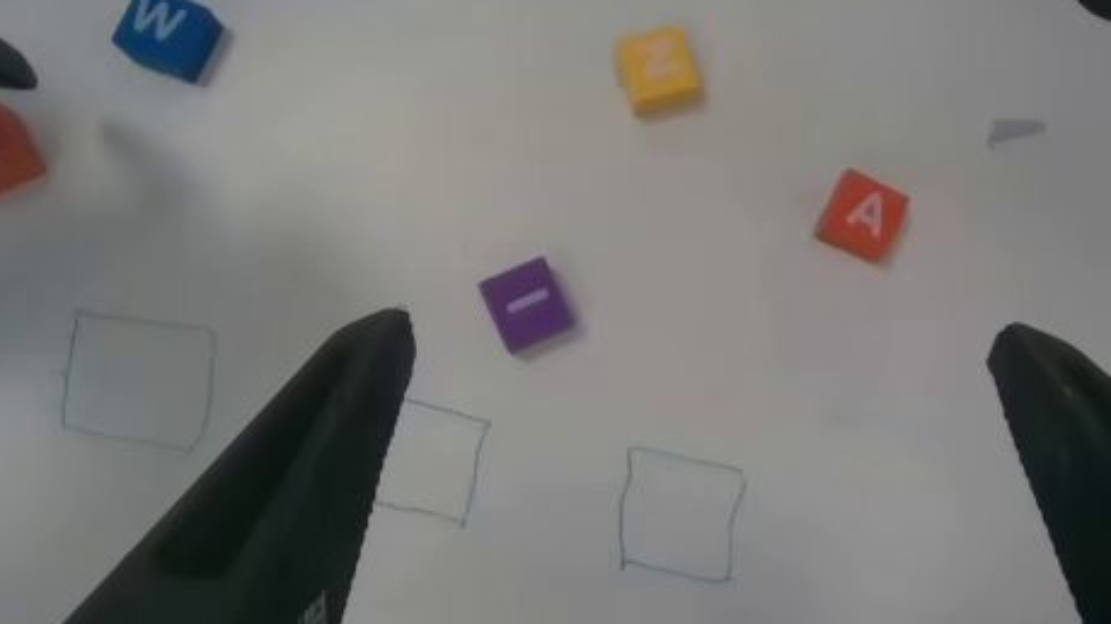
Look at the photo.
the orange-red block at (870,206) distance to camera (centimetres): 33.6
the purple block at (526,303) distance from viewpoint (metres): 0.319
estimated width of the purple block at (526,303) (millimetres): 27
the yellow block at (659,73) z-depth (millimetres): 336
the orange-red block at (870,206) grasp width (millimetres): 31
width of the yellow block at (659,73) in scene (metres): 0.031
